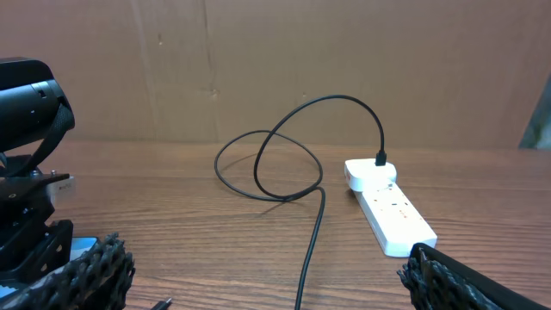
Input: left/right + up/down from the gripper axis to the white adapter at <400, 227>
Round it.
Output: right by 6 in, down by 6 in
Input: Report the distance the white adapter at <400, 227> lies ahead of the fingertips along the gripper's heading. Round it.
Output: 8 in
